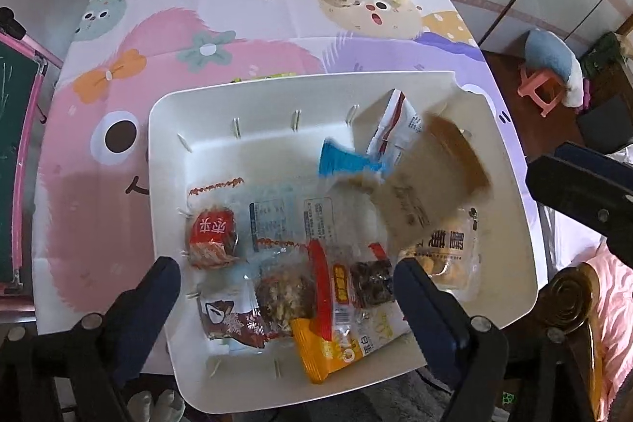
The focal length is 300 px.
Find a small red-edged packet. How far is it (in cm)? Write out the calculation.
Pixel: (213, 238)
Endpoints: (212, 207), (212, 268)
Span in pixels = 268 − 207 = 61 px
Real span ≈ 5.0 cm
Depth = focal length × real span / span in pixels = 300 × 5.0 / 61 = 24.6 cm
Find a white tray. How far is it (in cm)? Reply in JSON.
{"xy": [216, 134], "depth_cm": 28.4}
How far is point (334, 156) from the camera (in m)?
0.26
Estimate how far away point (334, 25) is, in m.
0.36
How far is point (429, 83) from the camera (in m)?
0.26
